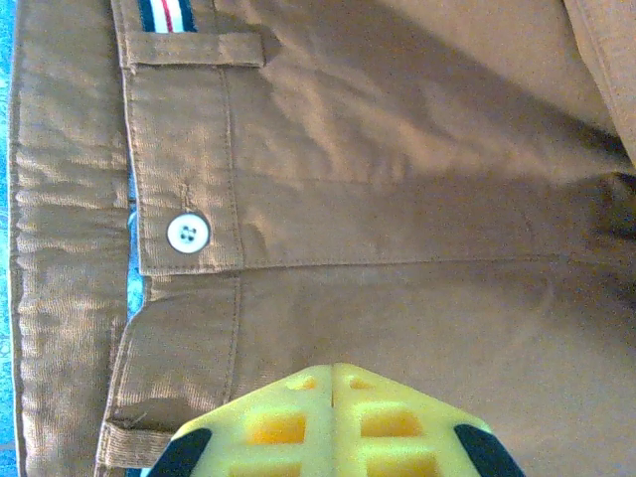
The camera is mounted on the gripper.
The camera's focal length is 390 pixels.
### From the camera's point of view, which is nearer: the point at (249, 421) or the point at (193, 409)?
The point at (249, 421).

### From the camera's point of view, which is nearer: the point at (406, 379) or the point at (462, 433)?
The point at (462, 433).

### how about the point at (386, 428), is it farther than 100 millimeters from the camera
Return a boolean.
False

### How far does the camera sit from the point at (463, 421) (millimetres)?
Approximately 63 millimeters.

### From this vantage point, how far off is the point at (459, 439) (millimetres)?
Approximately 58 millimeters.

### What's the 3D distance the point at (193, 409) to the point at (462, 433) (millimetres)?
Approximately 112 millimeters.

